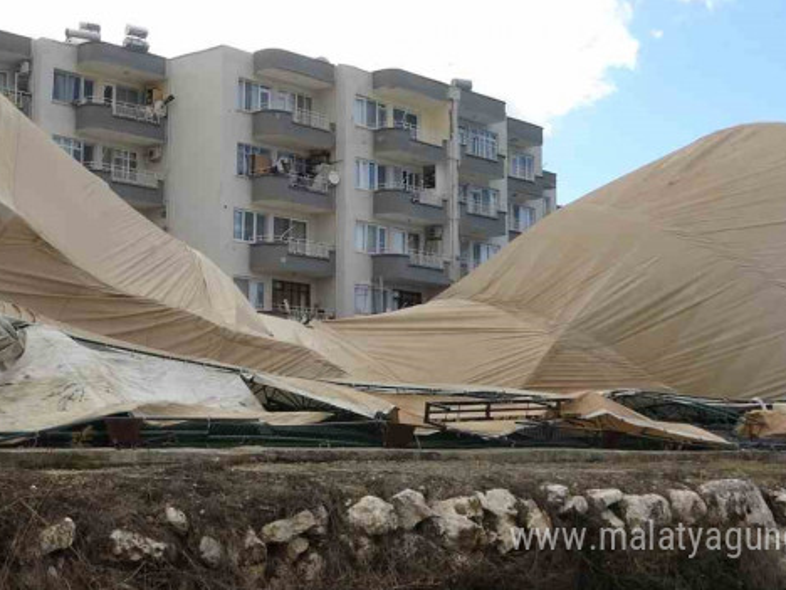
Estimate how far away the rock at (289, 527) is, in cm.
783.2
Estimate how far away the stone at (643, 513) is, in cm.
973.0
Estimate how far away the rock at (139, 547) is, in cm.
714.5
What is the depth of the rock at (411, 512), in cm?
841.4
